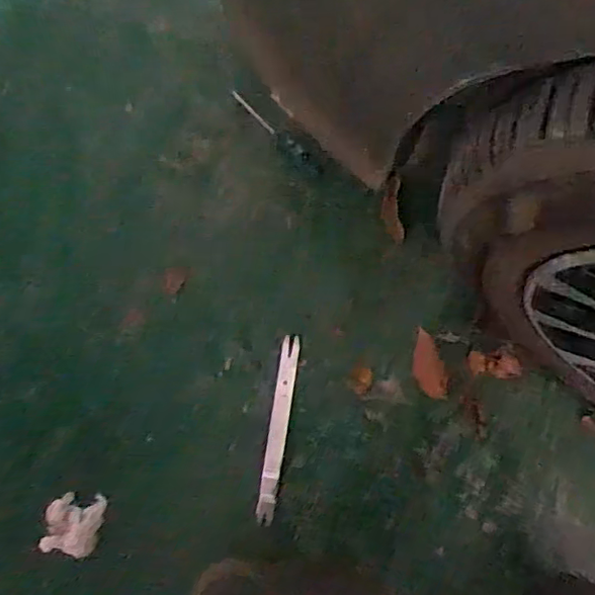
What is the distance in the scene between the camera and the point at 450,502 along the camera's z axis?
72.7 cm

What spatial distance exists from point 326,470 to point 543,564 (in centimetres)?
28.2

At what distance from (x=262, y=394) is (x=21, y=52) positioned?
574 millimetres

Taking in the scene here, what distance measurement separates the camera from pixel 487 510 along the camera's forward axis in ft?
2.376

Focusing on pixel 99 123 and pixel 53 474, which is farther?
pixel 99 123

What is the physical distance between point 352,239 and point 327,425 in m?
0.245

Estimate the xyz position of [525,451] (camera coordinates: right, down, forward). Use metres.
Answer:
(0.281, 0.190, 0.733)

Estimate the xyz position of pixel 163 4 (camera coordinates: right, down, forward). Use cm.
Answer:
(-21.5, -47.0, 95.4)

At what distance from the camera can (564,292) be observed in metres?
0.465

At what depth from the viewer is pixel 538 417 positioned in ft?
2.415

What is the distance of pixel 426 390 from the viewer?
744 mm

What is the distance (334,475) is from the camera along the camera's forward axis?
737mm

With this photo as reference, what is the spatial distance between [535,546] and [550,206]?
1.724 ft

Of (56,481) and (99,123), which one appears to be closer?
(56,481)

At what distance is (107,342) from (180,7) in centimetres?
58.8

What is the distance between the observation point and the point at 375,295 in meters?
0.771

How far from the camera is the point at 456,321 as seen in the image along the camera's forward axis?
0.754m

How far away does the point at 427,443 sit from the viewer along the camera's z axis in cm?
73.7

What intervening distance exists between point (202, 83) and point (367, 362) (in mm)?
562

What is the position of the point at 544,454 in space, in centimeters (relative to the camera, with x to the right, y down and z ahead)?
(30.5, 19.4, 73.3)
